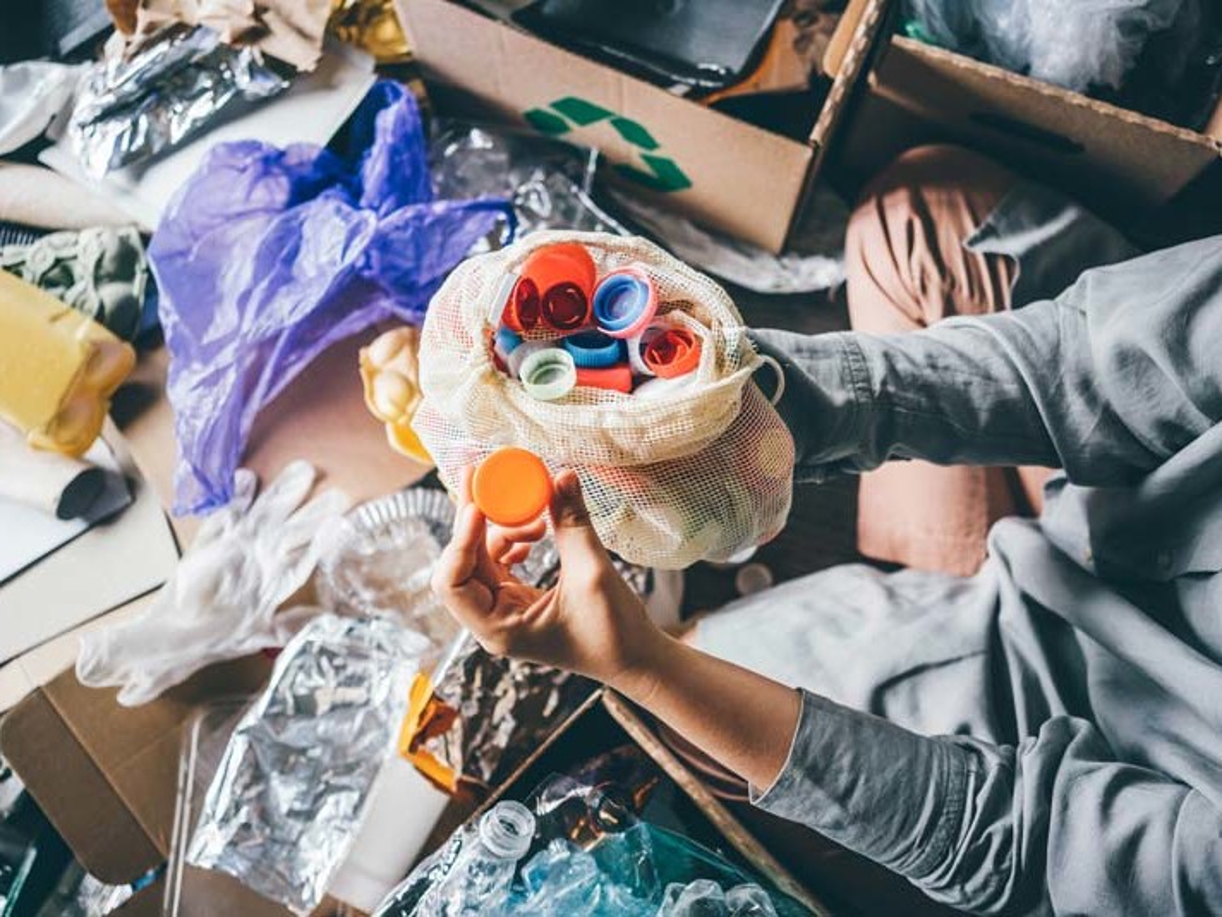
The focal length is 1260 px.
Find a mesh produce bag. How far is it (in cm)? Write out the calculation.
Pixel: (618, 438)
Edges: (426, 318), (790, 497)
Span in the image = sqrt((790 - 426)^2 + (497 - 318)^2) = 406 px
Actual span ≈ 20.2 cm
Depth = focal length * actual span / span in the image = 1260 * 20.2 / 406 = 62.7 cm
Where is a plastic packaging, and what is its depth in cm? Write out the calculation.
Pixel: (294, 272)
Edges: (177, 509), (417, 110)
Span in the image = sqrt((417 - 177)^2 + (509 - 110)^2) = 466 px
Actual span ≈ 32.3 cm
Depth = focal length * actual span / span in the image = 1260 * 32.3 / 466 = 87.3 cm
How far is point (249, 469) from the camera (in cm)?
89.9
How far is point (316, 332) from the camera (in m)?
0.891
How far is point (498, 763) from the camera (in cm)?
80.2
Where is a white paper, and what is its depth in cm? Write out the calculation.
Pixel: (254, 124)
Edges: (93, 189), (371, 76)
Span in the image = sqrt((371 - 93)^2 + (189 - 76)^2) = 300 px
Actual span ≈ 22.2 cm
Depth = focal length * actual span / span in the image = 1260 * 22.2 / 300 = 93.2 cm
